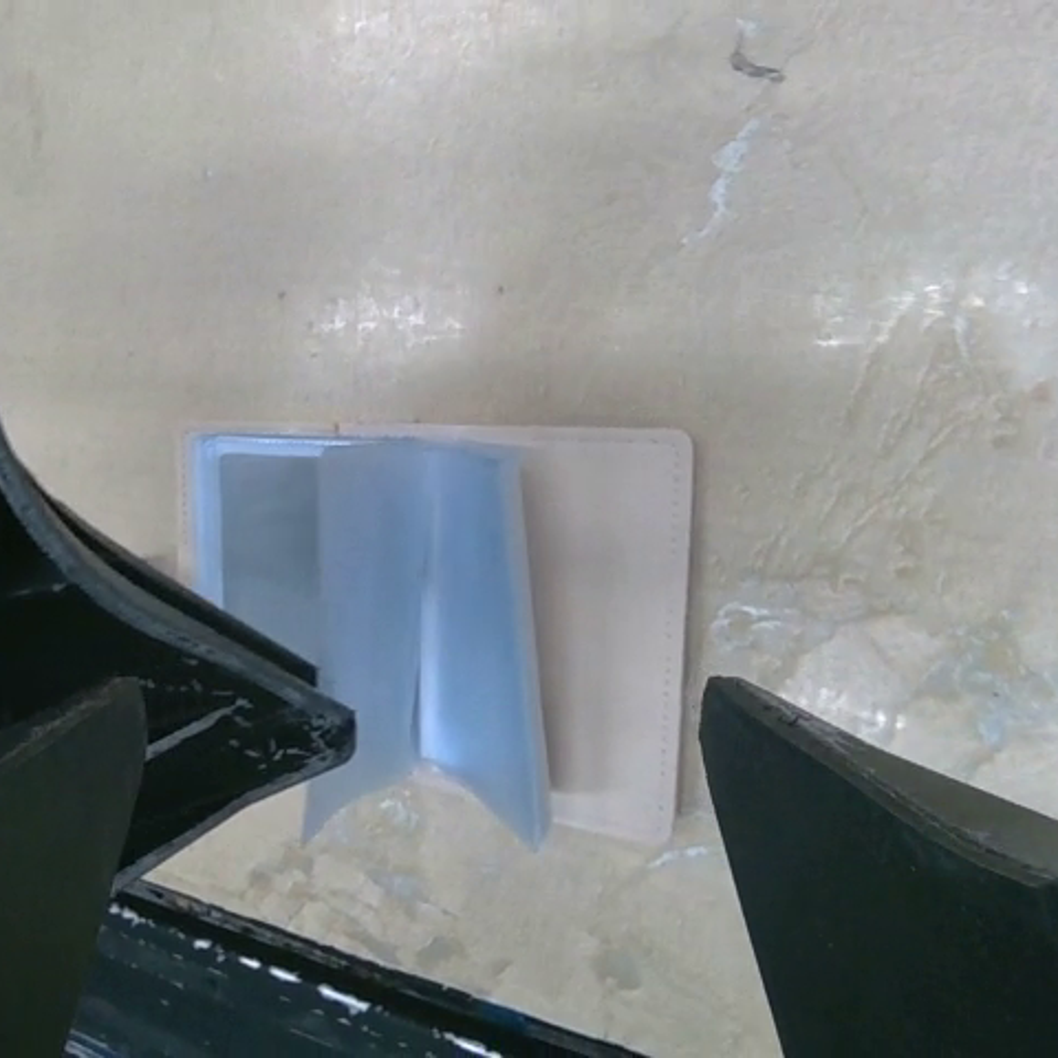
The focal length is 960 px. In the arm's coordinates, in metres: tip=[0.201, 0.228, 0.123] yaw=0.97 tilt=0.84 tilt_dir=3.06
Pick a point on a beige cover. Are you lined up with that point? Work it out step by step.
Beige cover: pixel (602, 474)
Spot straight below the gripper: (631, 601)
Error right in the image ≈ -0.008 m
Error up in the image ≈ 0.032 m
Image right, in the arm's axes = (cos(yaw), sin(yaw)) = (cos(0.97), sin(0.97)) = (0.565, 0.825)
Image up, in the arm's axes = (-sin(yaw), cos(yaw)) = (-0.825, 0.565)
Move = error right × image right + error up × image up = -0.008 × (0.565, 0.825) + 0.032 × (-0.825, 0.565) = (-0.031, 0.011) m
Goal = tip + move = (0.201, 0.228) + (-0.031, 0.011) = (0.170, 0.239) m
Distance to move = √((-0.031)² + 0.011²) = 0.033 m
Lined up (within 0.02 m)? 0.033 ≥ 0.02, so no
